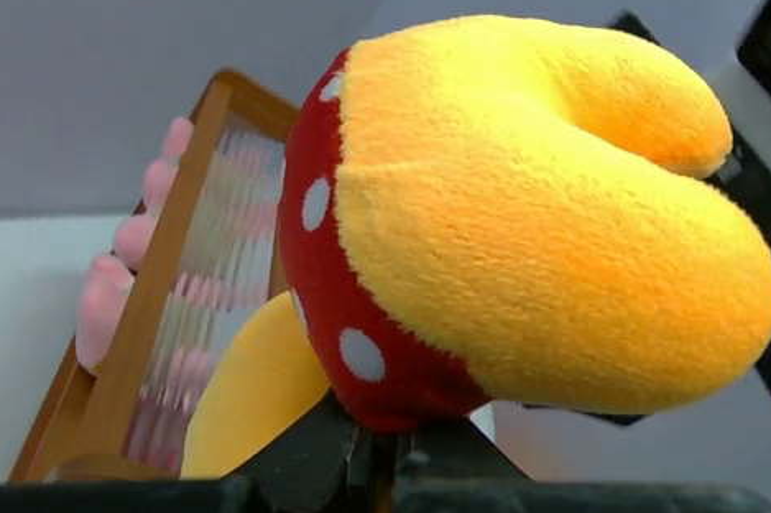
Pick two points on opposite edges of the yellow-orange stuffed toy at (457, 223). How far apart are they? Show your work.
Physical span ≈ 5.9 cm
Edges: (429, 25), (484, 403)
Span in pixels = sqrt((484 - 429)^2 + (403 - 25)^2) = 382 px
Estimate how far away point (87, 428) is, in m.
0.28
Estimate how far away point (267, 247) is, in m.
0.49
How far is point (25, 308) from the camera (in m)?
0.66
